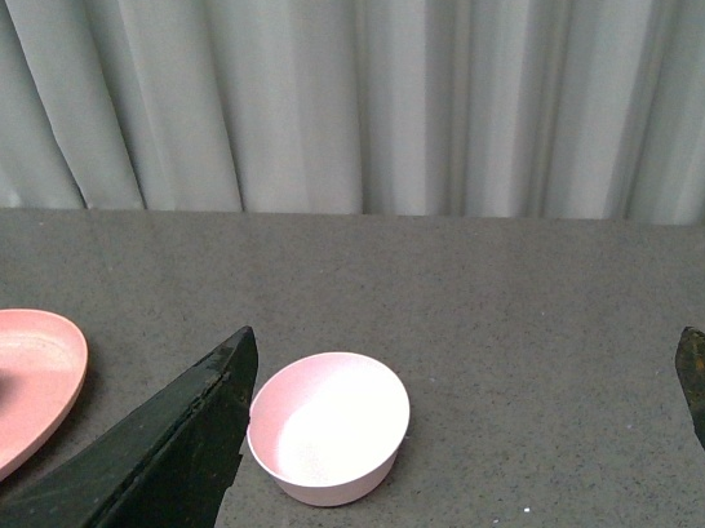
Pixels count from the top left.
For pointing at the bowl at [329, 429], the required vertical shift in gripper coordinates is down.
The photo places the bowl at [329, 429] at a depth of 42.9 centimetres.
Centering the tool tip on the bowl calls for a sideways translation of 7.9 centimetres left.
